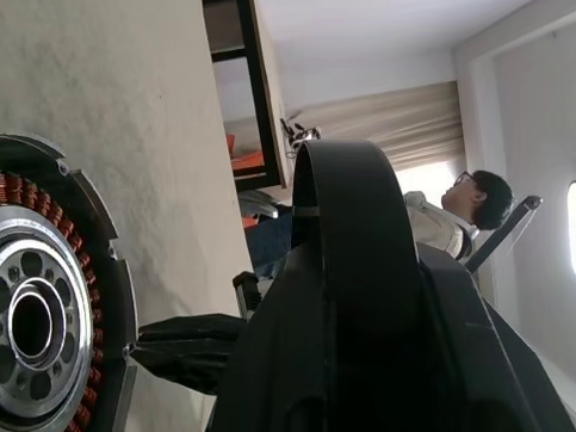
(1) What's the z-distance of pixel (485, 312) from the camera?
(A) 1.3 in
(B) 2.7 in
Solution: (B)
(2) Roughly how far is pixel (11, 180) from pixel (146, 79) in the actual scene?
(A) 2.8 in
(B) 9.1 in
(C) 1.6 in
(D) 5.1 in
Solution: (B)
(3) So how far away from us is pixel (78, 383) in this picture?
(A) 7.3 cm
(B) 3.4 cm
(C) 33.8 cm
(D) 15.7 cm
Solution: (D)
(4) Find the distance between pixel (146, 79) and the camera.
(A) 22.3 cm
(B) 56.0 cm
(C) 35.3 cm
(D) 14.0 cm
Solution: (C)
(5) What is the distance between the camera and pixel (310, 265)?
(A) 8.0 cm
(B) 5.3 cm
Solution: (A)
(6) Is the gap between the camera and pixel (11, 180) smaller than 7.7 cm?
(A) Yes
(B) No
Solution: (B)
